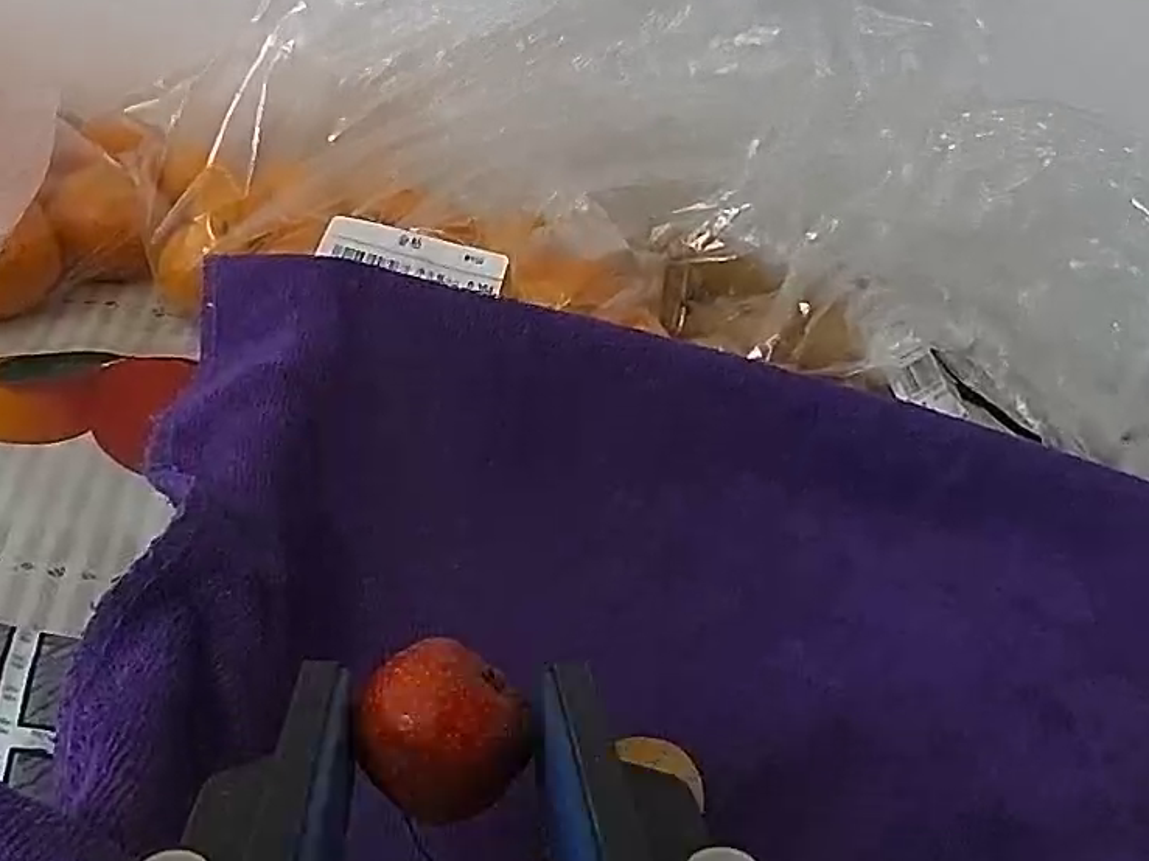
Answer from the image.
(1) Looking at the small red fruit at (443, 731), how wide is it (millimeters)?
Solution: 21 mm.
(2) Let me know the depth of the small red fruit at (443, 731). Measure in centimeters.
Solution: 10.7 cm.
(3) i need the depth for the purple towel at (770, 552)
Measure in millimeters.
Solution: 245 mm.
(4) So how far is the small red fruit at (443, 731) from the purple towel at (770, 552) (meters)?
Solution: 0.164 m.
